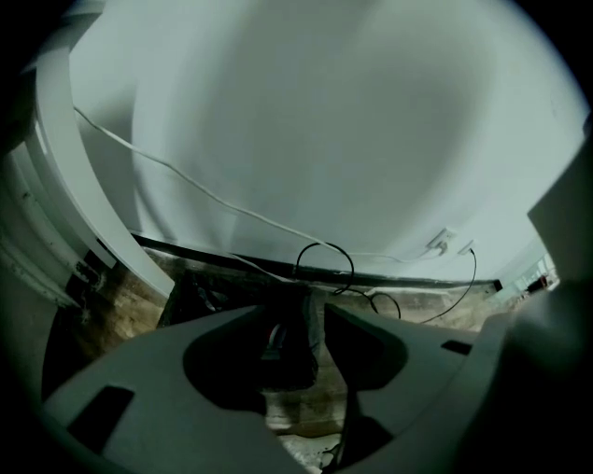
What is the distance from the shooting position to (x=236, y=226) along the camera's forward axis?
1.254ft

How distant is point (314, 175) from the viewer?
0.875ft

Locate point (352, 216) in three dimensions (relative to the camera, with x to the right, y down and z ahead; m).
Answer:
(0.139, -0.050, 0.335)

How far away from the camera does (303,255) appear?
468 mm

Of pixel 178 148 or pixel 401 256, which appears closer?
pixel 178 148

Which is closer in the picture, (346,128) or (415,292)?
(346,128)

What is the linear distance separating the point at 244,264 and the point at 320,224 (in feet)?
1.108

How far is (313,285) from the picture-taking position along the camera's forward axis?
575 mm

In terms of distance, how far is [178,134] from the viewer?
0.195 meters

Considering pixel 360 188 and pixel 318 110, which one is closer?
pixel 318 110

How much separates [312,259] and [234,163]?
373 mm

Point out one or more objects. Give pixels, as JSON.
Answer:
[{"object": "wall socket", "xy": [445, 239]}]

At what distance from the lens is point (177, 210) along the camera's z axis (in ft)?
1.128

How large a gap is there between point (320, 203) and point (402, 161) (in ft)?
0.640

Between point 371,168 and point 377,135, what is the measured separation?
6.3 centimetres

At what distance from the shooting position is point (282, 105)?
0.176m

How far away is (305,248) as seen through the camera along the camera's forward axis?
439 millimetres

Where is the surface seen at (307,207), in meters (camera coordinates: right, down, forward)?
(0.026, -0.069, 0.324)
